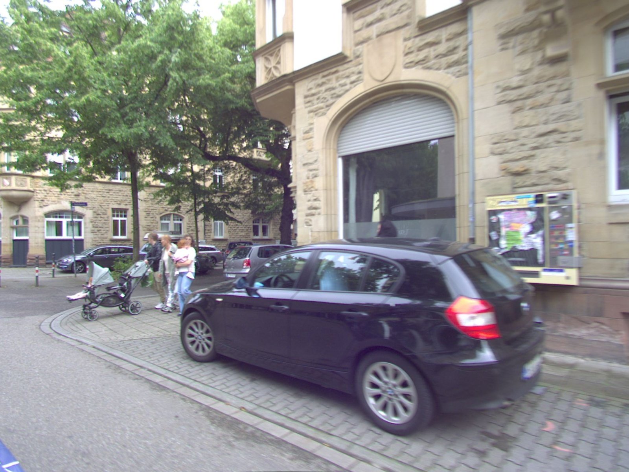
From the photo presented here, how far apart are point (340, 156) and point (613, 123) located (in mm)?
3942

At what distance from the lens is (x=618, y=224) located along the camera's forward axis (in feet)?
14.6

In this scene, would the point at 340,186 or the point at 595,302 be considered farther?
the point at 340,186

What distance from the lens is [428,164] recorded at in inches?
436

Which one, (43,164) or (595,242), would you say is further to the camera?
(43,164)

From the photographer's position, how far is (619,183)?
182 inches

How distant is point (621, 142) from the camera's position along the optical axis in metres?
4.70

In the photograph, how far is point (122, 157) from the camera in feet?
47.8

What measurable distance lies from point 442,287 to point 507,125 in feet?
7.81

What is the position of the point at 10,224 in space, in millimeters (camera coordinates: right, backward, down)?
(-18253, -22414, -666)

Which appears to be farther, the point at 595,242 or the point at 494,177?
the point at 494,177

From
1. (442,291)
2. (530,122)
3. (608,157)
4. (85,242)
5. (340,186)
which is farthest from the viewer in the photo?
(85,242)

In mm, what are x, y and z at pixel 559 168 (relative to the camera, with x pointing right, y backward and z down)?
(2830, -4739, -765)

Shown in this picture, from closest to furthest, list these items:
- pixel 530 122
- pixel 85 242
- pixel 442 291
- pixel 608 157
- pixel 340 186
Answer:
pixel 442 291
pixel 608 157
pixel 530 122
pixel 340 186
pixel 85 242

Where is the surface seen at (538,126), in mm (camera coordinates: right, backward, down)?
(2704, -4934, -1293)

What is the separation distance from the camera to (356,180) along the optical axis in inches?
294

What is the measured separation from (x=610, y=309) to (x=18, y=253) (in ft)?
90.8

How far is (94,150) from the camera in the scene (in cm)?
1480

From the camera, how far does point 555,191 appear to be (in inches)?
177

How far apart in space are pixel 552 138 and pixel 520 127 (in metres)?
0.37

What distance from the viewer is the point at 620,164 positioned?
4655 millimetres

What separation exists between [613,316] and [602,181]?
4.66 feet

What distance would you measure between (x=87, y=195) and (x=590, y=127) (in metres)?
26.6
